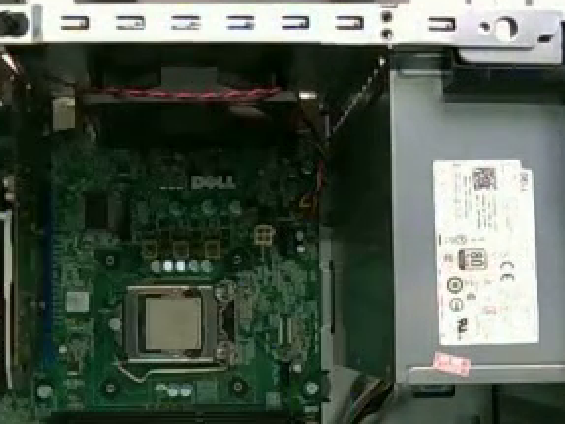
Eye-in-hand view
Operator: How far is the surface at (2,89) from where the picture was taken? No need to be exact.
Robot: 40 cm
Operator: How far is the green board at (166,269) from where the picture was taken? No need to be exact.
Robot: 45 cm
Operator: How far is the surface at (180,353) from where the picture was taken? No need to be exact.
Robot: 44 cm
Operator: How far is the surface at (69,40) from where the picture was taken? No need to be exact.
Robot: 31 cm
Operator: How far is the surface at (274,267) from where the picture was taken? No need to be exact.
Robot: 46 cm
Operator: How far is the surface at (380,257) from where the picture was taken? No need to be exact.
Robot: 35 cm
